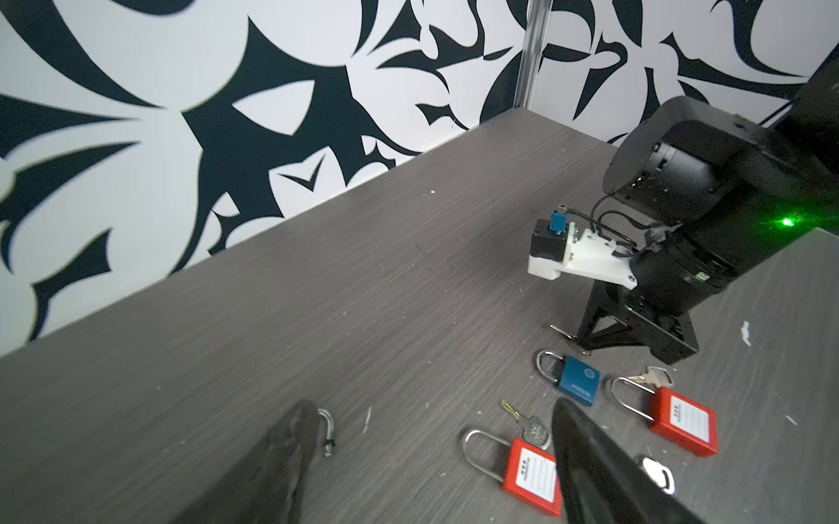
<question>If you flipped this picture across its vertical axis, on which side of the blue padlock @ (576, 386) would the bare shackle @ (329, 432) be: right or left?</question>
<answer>right</answer>
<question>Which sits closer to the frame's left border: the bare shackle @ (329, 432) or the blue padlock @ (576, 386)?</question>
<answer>the bare shackle</answer>
